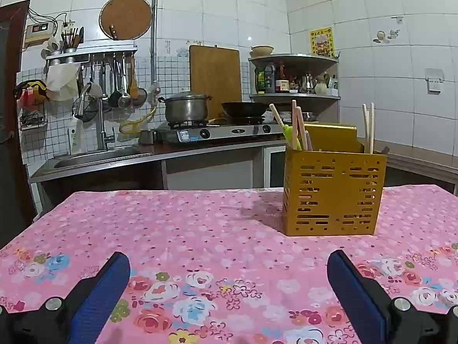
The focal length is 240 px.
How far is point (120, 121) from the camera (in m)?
1.388
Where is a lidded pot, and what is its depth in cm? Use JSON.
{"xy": [186, 108], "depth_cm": 124.9}
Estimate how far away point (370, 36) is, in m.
1.329
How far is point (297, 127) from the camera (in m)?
0.294
